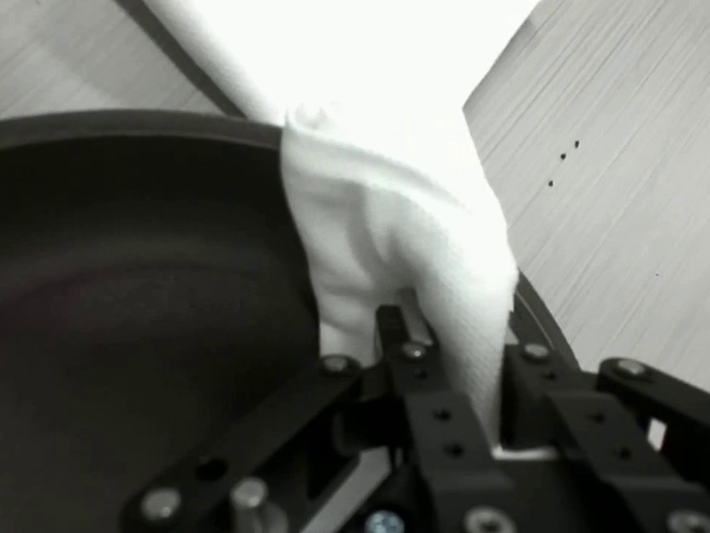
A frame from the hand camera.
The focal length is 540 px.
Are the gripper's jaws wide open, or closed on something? Closed on the white fabric
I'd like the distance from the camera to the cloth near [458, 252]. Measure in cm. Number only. 13.5
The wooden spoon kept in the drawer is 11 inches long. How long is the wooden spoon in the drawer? The wooden spoon in the drawer is 11 inches long.
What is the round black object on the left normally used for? It looks like a pan, which is normally used for cooking food.
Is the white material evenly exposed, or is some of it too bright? Some of it is too bright, with the upper part washed out to plain white.
